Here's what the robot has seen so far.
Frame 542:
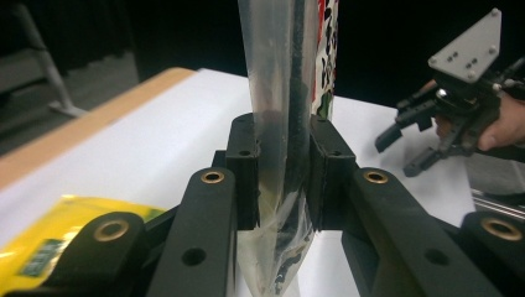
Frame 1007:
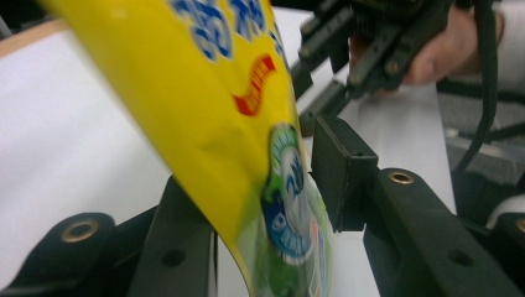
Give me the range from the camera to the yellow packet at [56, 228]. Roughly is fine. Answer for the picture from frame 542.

0.25 m

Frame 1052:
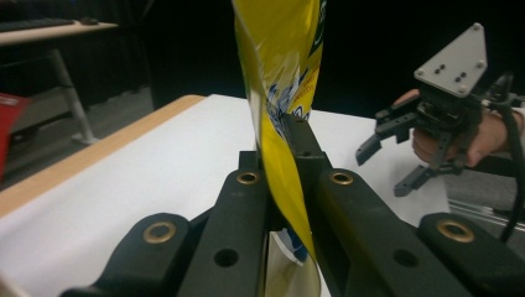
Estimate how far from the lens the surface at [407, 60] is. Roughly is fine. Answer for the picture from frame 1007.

0.16 m

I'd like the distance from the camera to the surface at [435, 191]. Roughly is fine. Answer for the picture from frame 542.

0.34 m

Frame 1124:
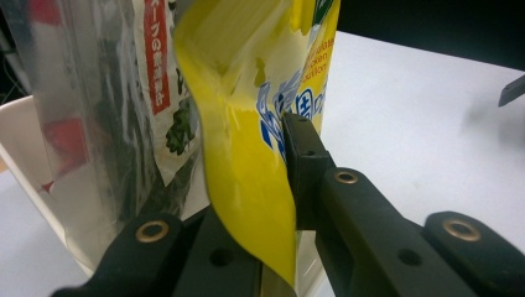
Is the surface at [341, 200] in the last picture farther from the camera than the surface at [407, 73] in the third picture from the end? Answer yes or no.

no

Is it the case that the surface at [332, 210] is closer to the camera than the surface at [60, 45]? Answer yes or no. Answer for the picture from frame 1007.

yes

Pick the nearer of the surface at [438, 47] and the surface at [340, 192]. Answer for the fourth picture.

the surface at [340, 192]

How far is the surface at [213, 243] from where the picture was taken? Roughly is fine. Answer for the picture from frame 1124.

0.06 m

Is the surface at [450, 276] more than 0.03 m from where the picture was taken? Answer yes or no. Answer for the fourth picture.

yes

